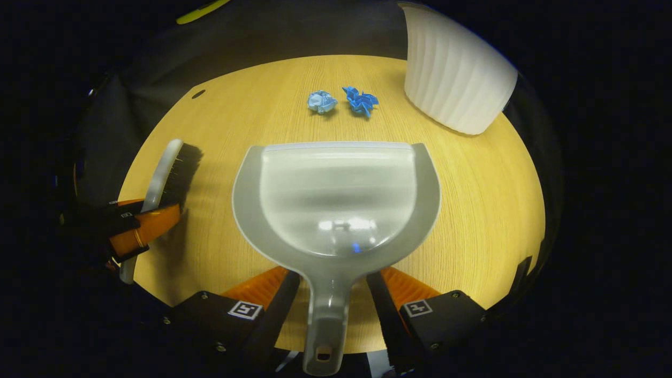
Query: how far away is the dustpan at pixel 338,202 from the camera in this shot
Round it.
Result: Looks like 17 centimetres.
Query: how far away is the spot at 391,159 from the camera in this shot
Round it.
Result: Looks like 18 centimetres.
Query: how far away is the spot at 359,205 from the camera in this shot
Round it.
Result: Looks like 17 centimetres.
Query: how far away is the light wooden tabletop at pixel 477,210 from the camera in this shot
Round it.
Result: Looks like 18 centimetres.
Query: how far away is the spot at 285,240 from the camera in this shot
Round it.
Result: Looks like 15 centimetres.
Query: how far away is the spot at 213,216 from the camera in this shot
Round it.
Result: Looks like 18 centimetres.
